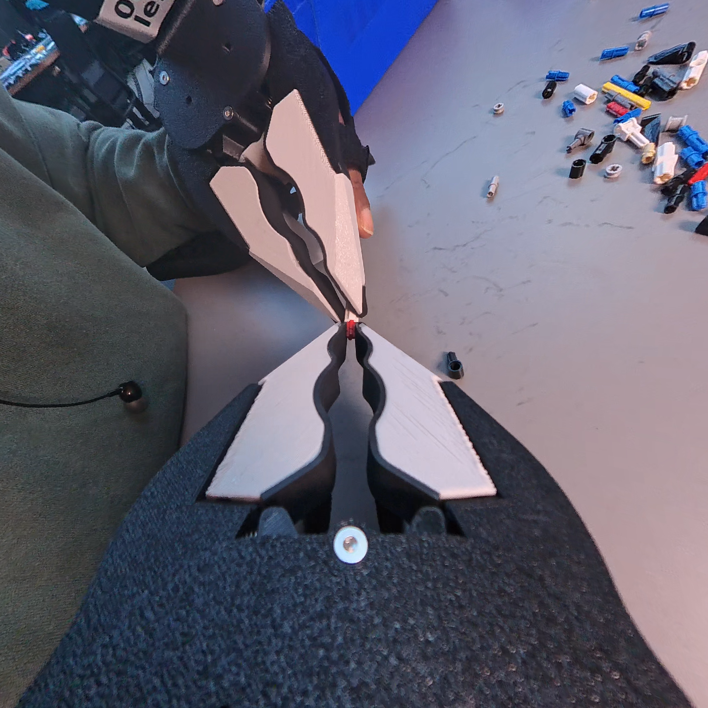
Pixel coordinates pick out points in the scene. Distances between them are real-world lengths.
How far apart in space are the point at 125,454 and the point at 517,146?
0.347 m

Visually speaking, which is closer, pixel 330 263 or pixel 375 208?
pixel 330 263

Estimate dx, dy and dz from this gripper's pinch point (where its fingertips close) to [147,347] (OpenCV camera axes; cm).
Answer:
(-16.6, 0.9, 8.6)

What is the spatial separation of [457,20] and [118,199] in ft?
1.375

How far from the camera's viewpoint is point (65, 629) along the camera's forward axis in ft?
0.466

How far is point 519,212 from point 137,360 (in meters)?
0.292

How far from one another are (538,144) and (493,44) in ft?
0.557

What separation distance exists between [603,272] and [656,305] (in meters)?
0.028

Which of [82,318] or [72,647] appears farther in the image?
[82,318]

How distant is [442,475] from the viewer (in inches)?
2.67

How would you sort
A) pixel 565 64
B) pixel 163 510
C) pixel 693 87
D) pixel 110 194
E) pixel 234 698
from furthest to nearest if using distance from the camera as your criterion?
pixel 110 194 > pixel 565 64 > pixel 693 87 > pixel 163 510 > pixel 234 698

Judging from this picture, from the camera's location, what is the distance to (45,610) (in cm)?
14.0

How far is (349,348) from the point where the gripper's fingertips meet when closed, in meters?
0.046

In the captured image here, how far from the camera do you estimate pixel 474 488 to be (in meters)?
0.065

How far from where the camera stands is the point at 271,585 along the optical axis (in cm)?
4.7

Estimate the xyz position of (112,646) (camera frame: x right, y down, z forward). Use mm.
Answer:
(-33, 40, 41)

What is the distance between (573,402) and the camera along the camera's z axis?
0.448ft

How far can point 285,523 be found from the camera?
0.058m

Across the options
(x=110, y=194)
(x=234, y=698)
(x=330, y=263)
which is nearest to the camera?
(x=234, y=698)

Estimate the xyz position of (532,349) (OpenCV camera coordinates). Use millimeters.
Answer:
(92, -2, 154)

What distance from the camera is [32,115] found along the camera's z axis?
0.267 meters

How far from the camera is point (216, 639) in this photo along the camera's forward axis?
0.136 feet

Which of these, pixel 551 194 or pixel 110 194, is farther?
pixel 110 194

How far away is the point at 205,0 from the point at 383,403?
19.3 cm

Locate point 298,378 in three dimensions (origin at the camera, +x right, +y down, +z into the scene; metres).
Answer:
(-0.018, 0.008, 0.097)

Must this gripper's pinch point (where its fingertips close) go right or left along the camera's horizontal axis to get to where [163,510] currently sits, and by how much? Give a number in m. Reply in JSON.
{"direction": "left", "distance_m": 0.039}

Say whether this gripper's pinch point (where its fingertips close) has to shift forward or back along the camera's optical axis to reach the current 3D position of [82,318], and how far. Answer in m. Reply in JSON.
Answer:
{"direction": "forward", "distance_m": 0.056}
